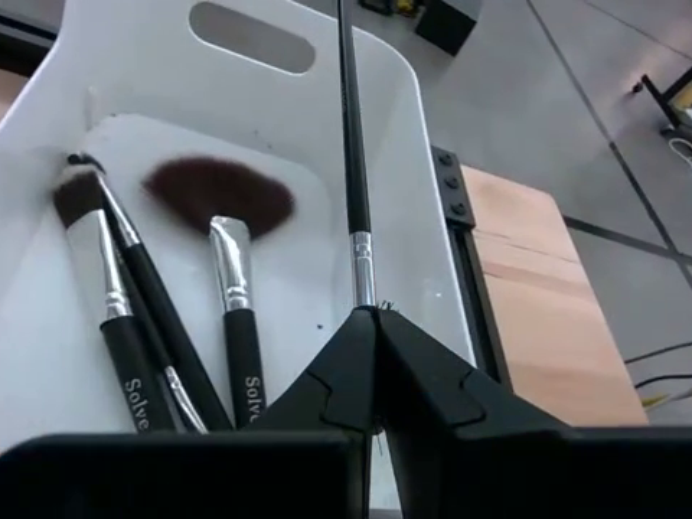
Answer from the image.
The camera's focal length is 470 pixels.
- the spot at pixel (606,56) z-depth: 382.6 cm.
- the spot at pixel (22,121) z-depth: 14.9 cm.
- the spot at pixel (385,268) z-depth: 18.1 cm.
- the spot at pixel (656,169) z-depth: 291.1 cm.
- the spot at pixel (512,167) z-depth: 220.1 cm.
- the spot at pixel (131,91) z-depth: 22.6 cm.
